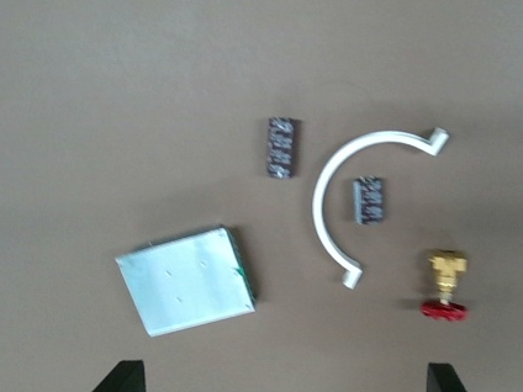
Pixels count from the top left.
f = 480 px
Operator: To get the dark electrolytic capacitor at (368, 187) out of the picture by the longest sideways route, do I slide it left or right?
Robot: left
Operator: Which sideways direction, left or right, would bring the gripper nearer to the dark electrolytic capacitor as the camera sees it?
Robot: right
